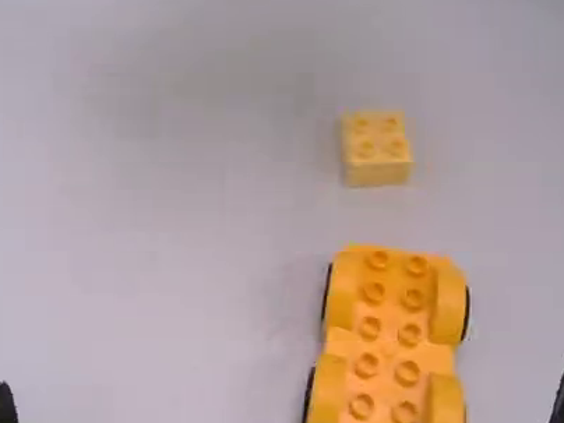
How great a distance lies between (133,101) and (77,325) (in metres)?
0.15

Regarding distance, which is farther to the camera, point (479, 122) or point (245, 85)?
point (245, 85)

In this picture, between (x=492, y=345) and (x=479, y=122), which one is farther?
(x=479, y=122)

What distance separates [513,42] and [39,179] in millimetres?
308

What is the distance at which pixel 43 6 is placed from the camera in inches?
15.66

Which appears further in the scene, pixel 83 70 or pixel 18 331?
pixel 83 70

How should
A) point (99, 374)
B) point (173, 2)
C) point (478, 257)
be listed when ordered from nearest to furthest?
1. point (99, 374)
2. point (478, 257)
3. point (173, 2)

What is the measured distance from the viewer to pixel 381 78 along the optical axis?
34.2 cm

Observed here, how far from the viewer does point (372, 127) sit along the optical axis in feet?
0.96

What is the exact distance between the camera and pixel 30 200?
295mm

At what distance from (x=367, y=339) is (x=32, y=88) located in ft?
0.87

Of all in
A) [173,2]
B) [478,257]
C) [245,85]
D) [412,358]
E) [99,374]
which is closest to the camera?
[412,358]

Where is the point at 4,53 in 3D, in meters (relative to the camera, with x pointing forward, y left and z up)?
(0.368, 0.188, 0.107)

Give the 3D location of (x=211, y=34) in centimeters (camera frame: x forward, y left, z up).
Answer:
(37.3, 4.8, 12.1)

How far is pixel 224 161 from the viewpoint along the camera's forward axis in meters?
0.31

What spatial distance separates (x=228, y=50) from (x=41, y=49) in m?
0.13

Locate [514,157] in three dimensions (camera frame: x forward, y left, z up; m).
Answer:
(0.303, -0.130, 0.030)

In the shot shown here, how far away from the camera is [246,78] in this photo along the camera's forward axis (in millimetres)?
346

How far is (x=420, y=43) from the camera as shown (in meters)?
0.36

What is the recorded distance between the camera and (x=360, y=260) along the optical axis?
23.6 cm

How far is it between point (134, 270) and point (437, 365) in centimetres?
14.8

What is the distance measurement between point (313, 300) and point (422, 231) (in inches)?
2.67

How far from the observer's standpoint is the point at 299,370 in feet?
0.78
